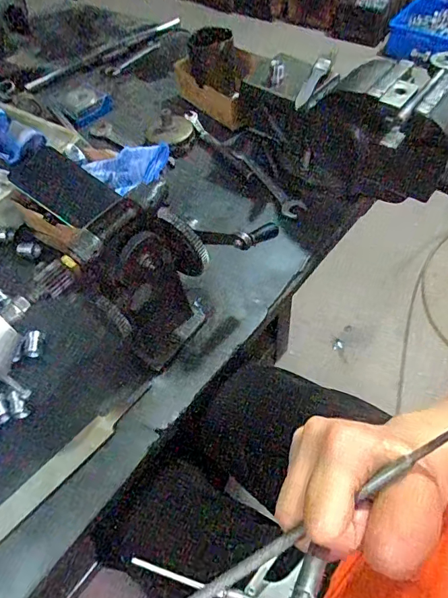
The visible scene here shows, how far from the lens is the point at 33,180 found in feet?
1.84

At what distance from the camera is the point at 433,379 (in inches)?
40.90

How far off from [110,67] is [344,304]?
81.5cm

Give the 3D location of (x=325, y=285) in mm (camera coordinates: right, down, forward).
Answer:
(294, -40, 1203)

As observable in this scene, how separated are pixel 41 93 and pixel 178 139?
290mm

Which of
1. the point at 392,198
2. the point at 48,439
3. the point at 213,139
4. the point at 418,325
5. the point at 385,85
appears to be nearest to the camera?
the point at 48,439

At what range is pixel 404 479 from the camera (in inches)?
7.99

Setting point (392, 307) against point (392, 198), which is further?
point (392, 307)

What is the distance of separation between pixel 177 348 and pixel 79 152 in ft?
1.05

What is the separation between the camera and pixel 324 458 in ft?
0.69

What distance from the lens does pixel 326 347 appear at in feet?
3.62

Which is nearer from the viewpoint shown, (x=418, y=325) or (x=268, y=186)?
(x=268, y=186)

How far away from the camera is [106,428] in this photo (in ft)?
1.34

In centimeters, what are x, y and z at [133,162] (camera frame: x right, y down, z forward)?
(-12.2, -18.4, 56.1)

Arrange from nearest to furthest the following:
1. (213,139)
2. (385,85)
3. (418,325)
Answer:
1. (385,85)
2. (213,139)
3. (418,325)

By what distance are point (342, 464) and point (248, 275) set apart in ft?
1.07

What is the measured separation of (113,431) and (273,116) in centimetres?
44.8

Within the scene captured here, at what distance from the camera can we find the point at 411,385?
3.368 ft

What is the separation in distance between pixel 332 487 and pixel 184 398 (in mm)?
249

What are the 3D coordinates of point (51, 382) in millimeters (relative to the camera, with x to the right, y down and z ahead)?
(-175, 84, 436)

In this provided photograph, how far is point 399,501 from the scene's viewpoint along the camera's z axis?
200mm

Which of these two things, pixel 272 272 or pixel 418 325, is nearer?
pixel 272 272

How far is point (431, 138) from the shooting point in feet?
1.54
